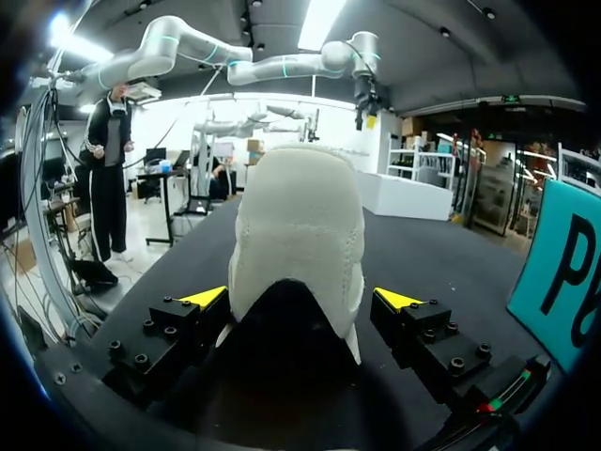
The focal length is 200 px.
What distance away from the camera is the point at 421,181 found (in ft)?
9.903

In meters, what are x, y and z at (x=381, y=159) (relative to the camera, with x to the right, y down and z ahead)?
(2.059, -1.617, 4.698)

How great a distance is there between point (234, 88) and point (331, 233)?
206.81 inches

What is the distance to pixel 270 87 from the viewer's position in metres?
3.975

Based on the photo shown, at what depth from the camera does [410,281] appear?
7.86 inches

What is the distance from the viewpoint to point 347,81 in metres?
4.080

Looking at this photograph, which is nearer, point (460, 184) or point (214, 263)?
point (214, 263)

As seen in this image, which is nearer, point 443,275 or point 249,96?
point 443,275

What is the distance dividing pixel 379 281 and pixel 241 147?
4622 millimetres

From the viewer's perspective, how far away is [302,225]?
74 millimetres

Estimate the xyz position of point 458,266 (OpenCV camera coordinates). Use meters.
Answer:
(0.242, 0.069, 0.231)

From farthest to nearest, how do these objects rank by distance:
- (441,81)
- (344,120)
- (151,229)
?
1. (344,120)
2. (441,81)
3. (151,229)

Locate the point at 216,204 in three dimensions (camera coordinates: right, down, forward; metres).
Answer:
(-1.045, -0.210, 2.264)

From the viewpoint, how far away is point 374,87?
0.503m

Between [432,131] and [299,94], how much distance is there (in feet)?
11.317

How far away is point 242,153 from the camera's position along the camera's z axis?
4247 mm

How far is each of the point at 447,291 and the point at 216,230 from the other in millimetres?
340

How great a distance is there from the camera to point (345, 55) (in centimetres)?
49.2

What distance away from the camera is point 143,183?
11.058 feet

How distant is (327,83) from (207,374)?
17.611 feet

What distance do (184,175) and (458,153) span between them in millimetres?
4067

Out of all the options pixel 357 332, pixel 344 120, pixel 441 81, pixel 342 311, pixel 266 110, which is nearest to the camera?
pixel 342 311
